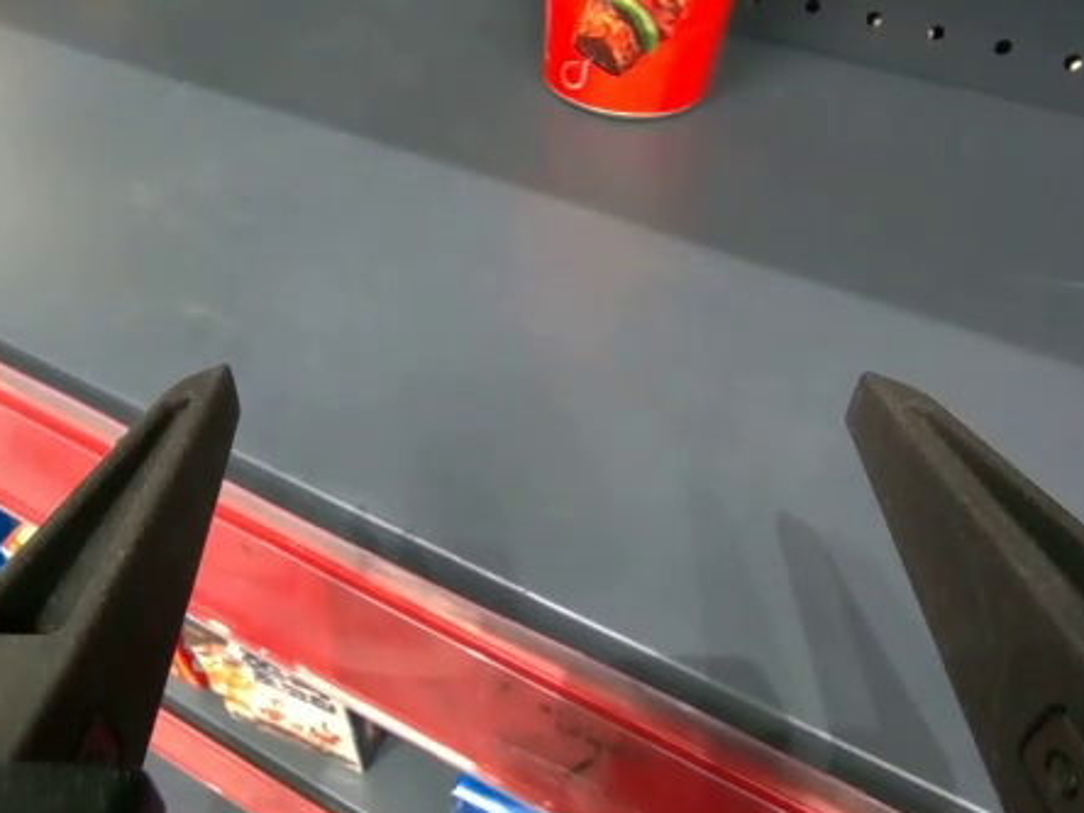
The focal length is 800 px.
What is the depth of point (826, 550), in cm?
17.6
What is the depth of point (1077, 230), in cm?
24.3
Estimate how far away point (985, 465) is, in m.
0.098
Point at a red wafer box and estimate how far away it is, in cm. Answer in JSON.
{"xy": [633, 37], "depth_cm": 27.0}
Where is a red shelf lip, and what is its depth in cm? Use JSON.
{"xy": [570, 733], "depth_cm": 16.4}
